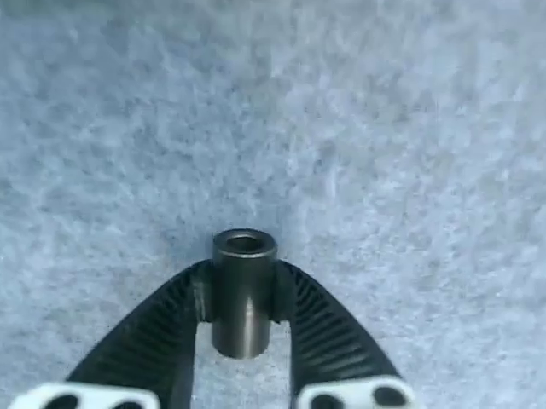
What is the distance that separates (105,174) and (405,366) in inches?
5.10

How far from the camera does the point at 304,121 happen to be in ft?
0.35

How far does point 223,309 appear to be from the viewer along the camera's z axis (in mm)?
113

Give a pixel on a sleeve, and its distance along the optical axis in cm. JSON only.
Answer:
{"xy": [243, 294], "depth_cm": 11.0}

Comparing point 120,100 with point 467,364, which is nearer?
point 120,100

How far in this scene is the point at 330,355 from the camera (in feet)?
0.28

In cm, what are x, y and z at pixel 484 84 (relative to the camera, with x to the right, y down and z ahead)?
(5.7, -3.1, 10.3)

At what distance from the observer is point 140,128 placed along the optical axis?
0.354ft

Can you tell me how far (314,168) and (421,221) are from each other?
0.04 m

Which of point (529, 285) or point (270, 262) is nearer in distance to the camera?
point (270, 262)

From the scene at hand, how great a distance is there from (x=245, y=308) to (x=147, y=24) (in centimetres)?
8.0

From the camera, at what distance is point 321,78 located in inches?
4.03

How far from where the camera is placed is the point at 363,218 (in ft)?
0.40

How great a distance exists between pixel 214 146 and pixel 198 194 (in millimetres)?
16

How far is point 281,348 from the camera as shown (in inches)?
5.73

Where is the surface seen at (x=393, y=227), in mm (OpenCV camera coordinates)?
(39, 9, 122)

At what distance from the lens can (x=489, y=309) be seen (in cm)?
13.8

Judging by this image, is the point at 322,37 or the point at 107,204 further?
the point at 107,204
